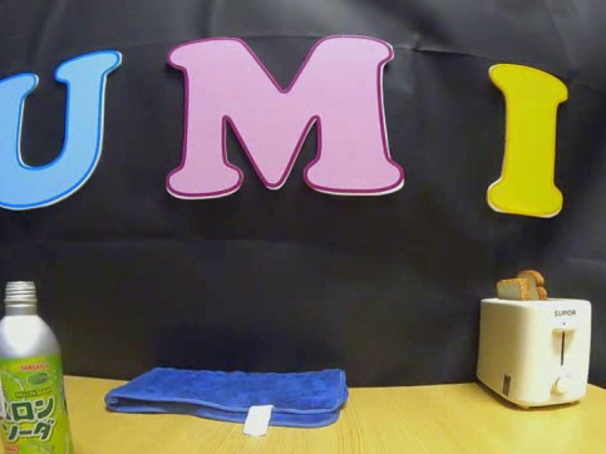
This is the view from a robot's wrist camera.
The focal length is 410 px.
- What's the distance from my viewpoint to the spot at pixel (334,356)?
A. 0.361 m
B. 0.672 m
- B.
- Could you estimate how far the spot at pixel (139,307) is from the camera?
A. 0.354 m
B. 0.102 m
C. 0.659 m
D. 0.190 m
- C.
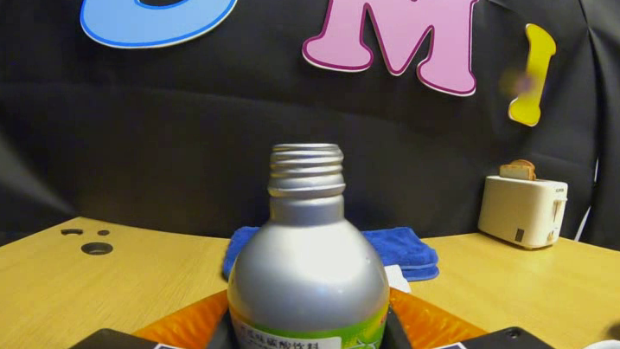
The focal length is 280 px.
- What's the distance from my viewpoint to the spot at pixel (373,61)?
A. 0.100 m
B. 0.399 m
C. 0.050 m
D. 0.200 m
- B.
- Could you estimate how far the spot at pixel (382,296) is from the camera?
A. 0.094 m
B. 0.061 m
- A.
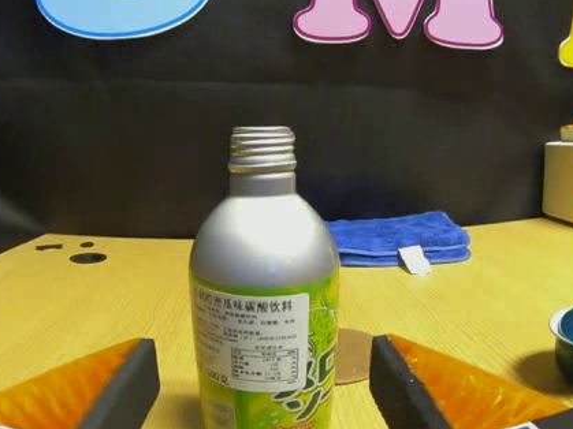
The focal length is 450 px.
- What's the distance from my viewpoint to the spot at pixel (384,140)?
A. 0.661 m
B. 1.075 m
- A.
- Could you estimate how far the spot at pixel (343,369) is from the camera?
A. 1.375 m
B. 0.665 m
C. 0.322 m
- C.
